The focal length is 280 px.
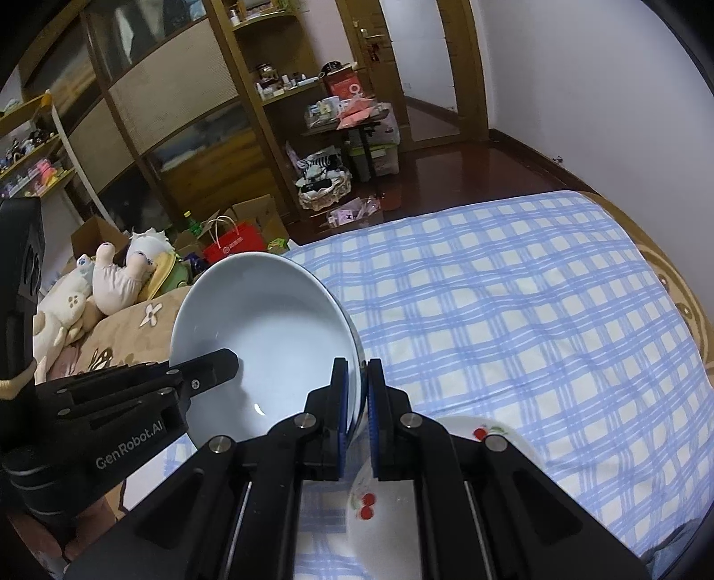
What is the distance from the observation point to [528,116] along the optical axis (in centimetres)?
124.4

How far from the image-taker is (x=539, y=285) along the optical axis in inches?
13.07

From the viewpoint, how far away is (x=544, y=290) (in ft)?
1.062

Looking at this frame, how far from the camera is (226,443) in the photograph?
6.6cm

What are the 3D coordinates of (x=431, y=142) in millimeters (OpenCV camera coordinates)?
(570, -1161, 1790)

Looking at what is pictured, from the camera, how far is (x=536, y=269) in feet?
1.145

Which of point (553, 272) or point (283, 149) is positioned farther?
point (283, 149)

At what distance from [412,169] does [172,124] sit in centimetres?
145.0

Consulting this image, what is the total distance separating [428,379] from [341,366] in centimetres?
21.5

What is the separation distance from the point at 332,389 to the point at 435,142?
7.107 feet

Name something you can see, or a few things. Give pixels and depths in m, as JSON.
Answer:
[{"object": "cherry plate", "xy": [390, 520], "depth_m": 0.197}]

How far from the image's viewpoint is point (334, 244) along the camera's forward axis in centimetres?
50.2

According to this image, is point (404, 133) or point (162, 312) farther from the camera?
point (404, 133)

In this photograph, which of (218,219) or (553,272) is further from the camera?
(218,219)

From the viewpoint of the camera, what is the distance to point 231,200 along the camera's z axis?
4.434 ft

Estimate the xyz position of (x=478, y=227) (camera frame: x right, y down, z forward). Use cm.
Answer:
(21.0, -11.9, 43.2)

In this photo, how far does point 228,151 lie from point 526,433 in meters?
1.552

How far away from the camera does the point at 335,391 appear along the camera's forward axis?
0.095 metres
